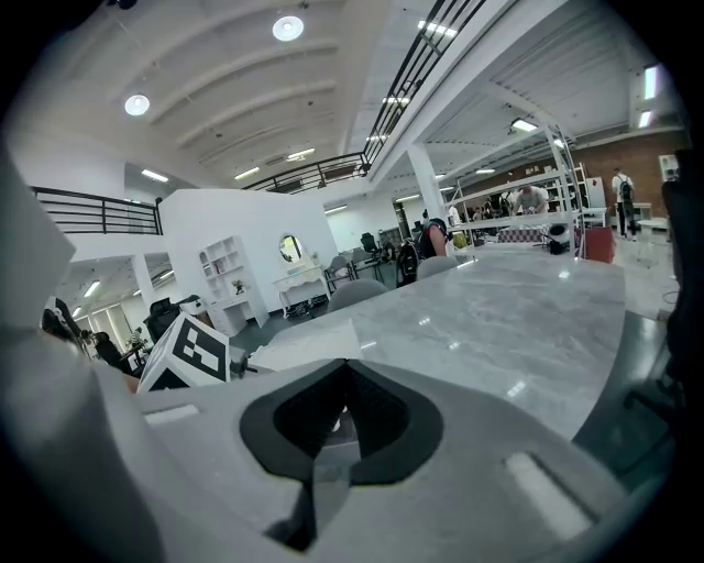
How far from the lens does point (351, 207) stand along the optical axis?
450.9 cm

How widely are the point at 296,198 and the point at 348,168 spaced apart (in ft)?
7.327

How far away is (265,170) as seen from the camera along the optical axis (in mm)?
4993

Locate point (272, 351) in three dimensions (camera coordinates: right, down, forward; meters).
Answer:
(-0.174, 0.165, 0.341)

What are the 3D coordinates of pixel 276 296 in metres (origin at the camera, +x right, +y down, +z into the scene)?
(-1.506, 0.368, 3.296)

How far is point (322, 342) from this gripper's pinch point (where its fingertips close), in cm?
24.3

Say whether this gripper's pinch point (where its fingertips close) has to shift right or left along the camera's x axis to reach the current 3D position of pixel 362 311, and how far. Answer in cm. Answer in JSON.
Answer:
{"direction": "right", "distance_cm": 5.7}

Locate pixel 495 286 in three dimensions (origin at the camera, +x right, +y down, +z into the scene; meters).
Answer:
(0.462, 0.024, 0.424)

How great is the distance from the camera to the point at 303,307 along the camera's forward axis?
306.3 cm

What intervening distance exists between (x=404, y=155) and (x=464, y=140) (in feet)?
5.302

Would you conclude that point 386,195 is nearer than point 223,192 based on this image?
No

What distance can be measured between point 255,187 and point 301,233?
9.198 ft

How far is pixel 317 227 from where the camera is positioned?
10.562ft

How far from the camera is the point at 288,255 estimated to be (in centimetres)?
321.5

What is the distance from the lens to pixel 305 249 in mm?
3238

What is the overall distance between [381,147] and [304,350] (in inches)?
181.43

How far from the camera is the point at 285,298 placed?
10.493 ft

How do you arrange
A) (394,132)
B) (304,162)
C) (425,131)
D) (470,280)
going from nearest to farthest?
1. (470,280)
2. (425,131)
3. (394,132)
4. (304,162)

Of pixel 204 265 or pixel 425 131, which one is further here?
pixel 204 265

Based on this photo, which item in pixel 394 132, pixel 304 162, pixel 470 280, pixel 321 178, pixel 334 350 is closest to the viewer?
pixel 334 350

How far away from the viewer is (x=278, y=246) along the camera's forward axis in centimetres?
315.2

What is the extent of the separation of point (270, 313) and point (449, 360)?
12.014ft

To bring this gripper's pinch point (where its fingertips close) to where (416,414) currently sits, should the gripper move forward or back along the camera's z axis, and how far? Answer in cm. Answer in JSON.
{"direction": "back", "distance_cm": 5.6}

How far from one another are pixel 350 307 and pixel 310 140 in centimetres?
647.5

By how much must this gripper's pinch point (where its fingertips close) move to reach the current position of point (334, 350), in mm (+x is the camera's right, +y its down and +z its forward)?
(-19, 80, 186)

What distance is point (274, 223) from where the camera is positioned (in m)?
3.069
